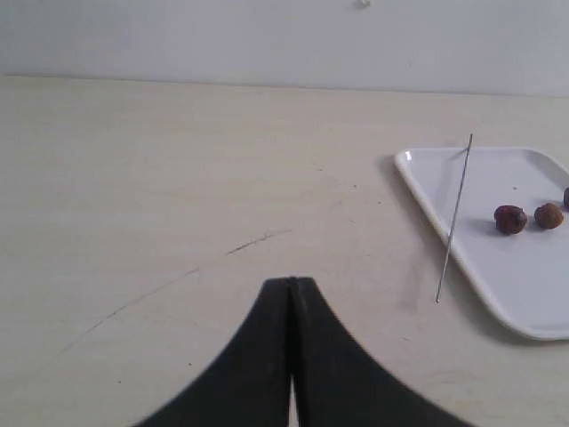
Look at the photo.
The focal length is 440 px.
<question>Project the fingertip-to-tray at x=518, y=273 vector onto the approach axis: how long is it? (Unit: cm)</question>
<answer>22.5 centimeters</answer>
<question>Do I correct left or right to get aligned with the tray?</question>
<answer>Right</answer>
